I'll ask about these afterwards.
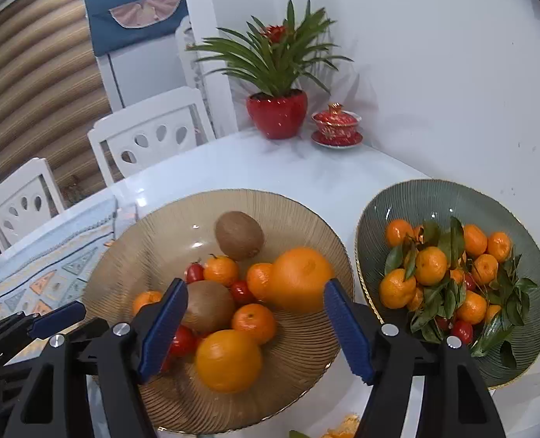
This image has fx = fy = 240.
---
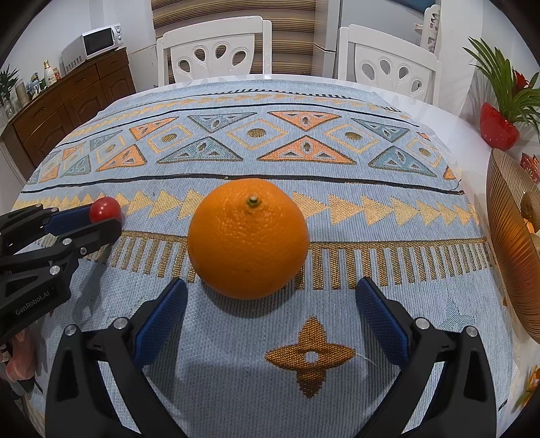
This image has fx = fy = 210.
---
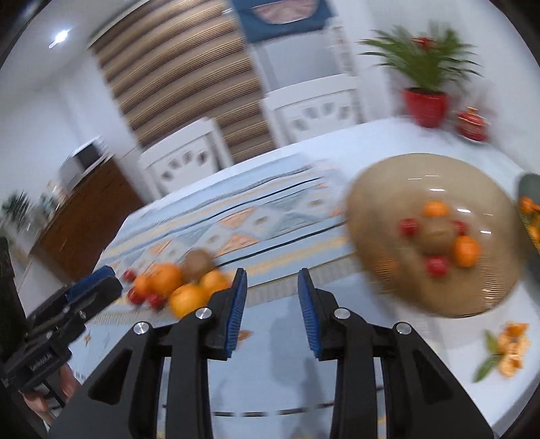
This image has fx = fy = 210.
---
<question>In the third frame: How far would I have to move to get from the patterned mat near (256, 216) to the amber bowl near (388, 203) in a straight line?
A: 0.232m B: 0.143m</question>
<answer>A: 0.232m</answer>
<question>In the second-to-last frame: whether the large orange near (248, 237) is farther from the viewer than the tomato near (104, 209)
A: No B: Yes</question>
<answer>A: No</answer>
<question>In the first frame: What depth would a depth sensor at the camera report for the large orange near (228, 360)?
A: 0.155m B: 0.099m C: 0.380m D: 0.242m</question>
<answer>A: 0.155m</answer>
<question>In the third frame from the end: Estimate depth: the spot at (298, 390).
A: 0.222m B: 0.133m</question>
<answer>B: 0.133m</answer>
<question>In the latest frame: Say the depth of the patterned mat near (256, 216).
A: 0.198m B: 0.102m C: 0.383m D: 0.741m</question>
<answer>C: 0.383m</answer>
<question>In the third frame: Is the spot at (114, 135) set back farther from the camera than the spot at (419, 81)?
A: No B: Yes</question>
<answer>B: Yes</answer>
